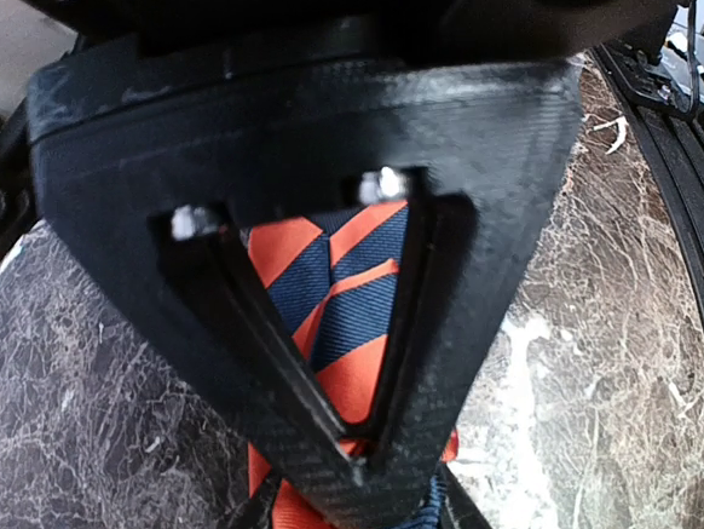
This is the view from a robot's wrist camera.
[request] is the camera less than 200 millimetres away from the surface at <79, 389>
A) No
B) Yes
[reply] B
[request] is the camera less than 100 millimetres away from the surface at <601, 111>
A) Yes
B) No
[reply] B
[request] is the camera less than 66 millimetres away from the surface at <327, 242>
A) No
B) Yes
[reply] A
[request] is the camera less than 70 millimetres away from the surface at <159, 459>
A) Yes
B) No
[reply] B
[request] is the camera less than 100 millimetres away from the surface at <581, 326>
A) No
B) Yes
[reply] A
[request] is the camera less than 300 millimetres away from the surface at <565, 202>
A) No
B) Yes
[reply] B
